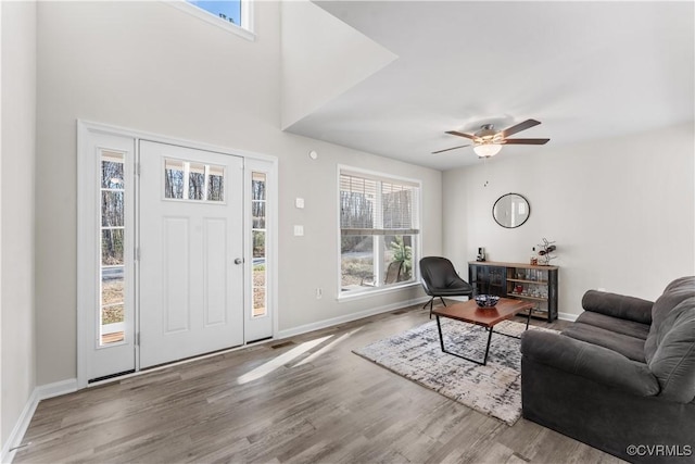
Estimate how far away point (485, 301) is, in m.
3.230
